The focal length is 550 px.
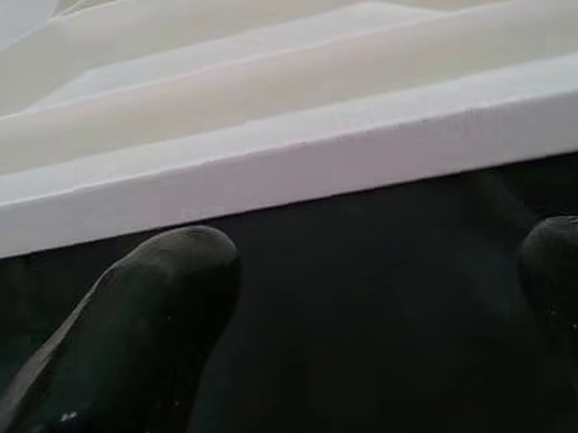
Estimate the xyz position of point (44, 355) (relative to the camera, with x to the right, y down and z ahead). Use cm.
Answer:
(-2.7, 1.6, 6.4)

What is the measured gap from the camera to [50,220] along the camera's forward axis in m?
0.152

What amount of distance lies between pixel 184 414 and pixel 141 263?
0.073ft

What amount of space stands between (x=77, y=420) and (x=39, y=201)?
10.3cm

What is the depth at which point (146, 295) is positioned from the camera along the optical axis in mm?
72

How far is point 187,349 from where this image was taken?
0.078 m

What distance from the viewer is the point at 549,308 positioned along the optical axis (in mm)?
88

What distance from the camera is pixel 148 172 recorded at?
5.42 inches

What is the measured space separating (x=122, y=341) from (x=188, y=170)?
77 millimetres

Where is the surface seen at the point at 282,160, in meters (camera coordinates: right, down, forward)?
(-0.002, -0.014, 0.135)

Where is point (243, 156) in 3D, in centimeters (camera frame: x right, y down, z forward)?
(-1.1, -1.5, 13.4)

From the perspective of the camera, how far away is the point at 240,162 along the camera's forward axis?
13.5cm

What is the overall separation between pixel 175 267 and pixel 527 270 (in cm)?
6.1

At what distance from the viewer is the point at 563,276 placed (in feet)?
0.271

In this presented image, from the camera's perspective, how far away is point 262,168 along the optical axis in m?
0.136

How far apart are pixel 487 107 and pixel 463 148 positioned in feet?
0.042

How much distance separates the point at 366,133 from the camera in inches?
5.12
